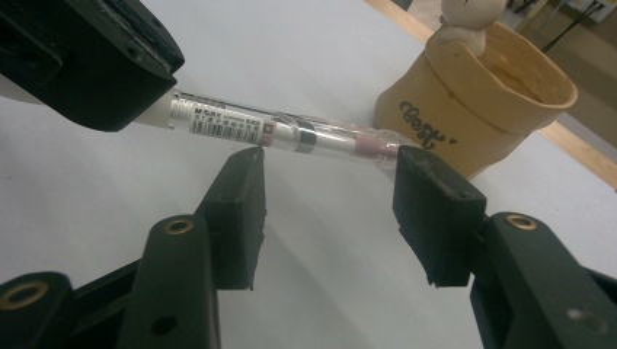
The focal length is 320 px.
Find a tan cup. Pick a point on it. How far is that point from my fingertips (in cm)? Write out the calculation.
Where the fingertips would meet: at (333, 192), depth: about 11.2 cm
Tan cup: at (467, 102), depth: about 15.6 cm
Forward = object depth - fingertip depth = 15.6 - 11.2 = 4.4 cm
Right of the fingertips: about 7.0 cm
Down from the fingertips: about -4.2 cm
Distance = sqrt(forward^2 + right^2 + down^2) = sqrt(4.4^2 + 7.0^2 + (-4.2)^2) = 9.3 cm
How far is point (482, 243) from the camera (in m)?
0.07
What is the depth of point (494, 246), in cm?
6.6
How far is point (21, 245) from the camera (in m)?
0.12
